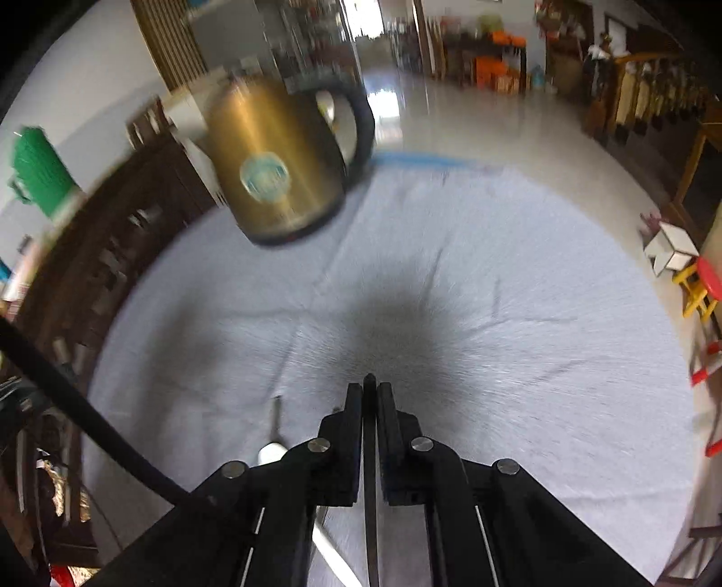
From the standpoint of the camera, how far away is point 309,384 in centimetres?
24.0

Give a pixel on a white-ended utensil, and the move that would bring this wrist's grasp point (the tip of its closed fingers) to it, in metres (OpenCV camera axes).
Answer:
[273, 445], offset (-0.078, 0.069, 0.076)

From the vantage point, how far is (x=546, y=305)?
234 millimetres

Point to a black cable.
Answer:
(90, 416)

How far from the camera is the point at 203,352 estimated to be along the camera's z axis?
11.10 inches

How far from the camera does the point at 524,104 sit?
7.012 ft

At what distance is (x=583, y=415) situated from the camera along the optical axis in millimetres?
174

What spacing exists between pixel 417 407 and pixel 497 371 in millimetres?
74

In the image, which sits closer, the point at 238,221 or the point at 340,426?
the point at 340,426

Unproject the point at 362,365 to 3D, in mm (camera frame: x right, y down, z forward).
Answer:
(-3, 41, 241)

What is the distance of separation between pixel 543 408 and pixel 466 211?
0.249 m

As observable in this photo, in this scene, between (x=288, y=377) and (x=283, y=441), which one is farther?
(x=288, y=377)

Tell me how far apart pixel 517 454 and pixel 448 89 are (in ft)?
13.071

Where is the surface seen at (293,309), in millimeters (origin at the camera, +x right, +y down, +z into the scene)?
(-76, -9, 287)

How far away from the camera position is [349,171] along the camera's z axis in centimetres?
35.9

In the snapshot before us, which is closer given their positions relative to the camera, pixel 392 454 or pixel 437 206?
pixel 392 454

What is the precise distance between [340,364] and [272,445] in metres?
0.094

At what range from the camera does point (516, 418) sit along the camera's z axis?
190 mm

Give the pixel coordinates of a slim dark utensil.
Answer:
(370,452)

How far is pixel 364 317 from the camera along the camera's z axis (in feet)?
0.870
